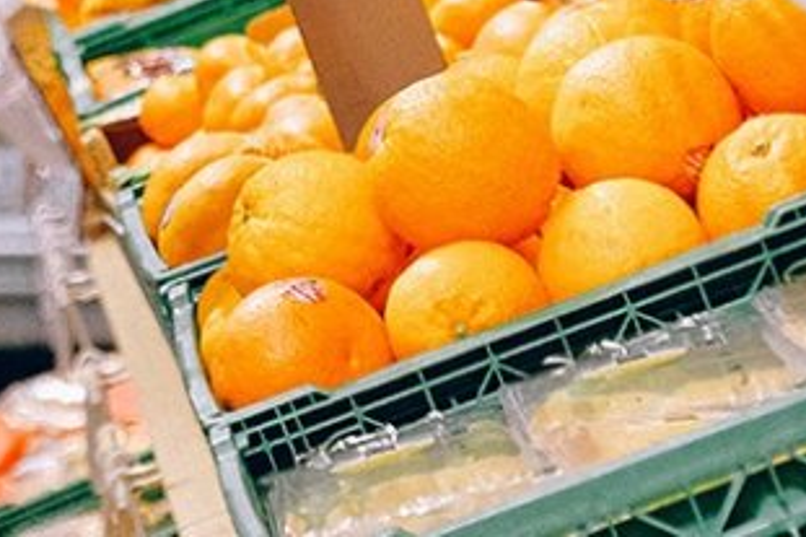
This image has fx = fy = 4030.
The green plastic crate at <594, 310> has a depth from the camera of 5.6 feet.
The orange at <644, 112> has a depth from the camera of 5.8 feet.
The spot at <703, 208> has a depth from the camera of 5.7 feet.
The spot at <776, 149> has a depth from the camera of 5.6 feet.
